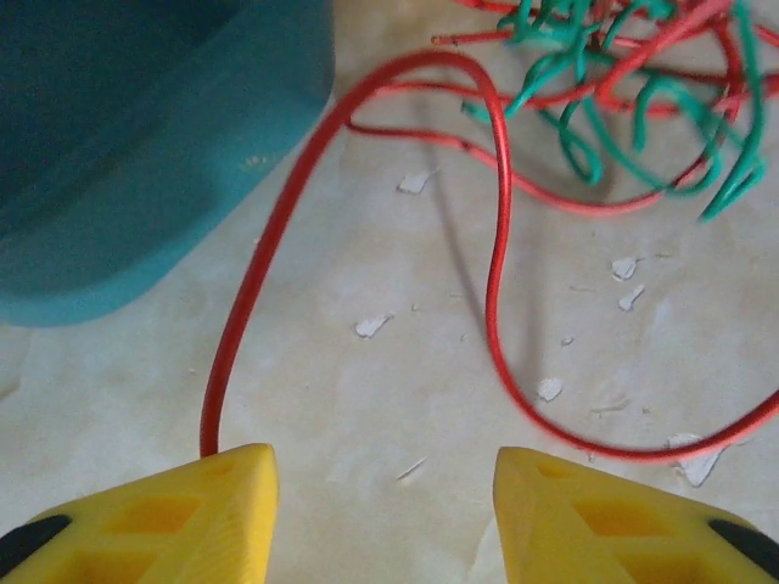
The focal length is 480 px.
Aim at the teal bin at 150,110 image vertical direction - up
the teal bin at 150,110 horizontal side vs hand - left
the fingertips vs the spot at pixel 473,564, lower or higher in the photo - higher
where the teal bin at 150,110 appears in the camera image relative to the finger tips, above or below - above
